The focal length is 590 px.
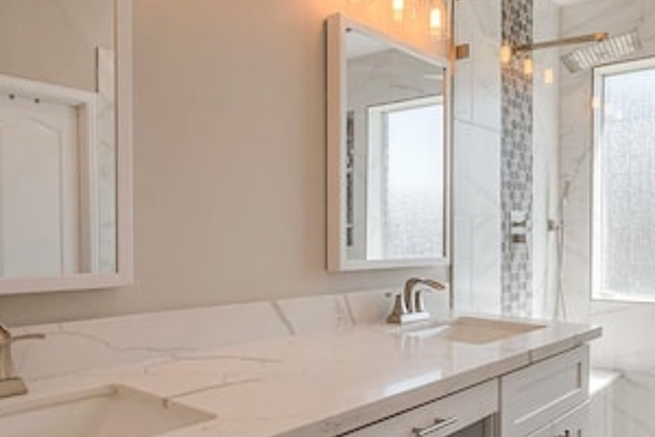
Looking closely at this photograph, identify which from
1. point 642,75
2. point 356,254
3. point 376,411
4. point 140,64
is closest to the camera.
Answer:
point 376,411

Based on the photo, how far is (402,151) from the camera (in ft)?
6.53

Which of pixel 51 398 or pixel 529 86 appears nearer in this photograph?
pixel 51 398

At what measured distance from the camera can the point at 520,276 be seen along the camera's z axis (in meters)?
2.47

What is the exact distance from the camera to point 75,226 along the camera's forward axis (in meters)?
1.26

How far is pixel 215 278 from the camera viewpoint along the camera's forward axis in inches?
59.6

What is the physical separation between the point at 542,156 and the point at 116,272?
5.90 feet

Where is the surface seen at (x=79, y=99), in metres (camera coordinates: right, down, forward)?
(-0.49, -0.25, 1.27)

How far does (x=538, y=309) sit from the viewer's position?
248 cm

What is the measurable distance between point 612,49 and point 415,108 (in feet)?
3.03

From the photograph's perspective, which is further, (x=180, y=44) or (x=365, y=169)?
(x=365, y=169)

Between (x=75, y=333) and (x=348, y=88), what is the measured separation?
38.8 inches

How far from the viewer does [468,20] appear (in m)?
2.26

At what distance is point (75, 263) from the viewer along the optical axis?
126 centimetres

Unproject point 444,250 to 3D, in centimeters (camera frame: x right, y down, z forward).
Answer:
(45, 11, 217)

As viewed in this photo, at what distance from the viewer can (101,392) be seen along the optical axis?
3.85 feet

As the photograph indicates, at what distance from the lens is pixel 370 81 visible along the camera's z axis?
6.10ft

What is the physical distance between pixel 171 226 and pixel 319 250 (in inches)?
19.0

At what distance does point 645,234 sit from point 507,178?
60cm

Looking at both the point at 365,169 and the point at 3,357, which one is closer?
the point at 3,357

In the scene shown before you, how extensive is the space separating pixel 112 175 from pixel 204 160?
0.24 meters

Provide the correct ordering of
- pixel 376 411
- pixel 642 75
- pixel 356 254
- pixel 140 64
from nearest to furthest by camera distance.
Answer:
1. pixel 376 411
2. pixel 140 64
3. pixel 356 254
4. pixel 642 75

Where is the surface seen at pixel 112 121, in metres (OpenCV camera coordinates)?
(-0.44, -0.21, 1.31)
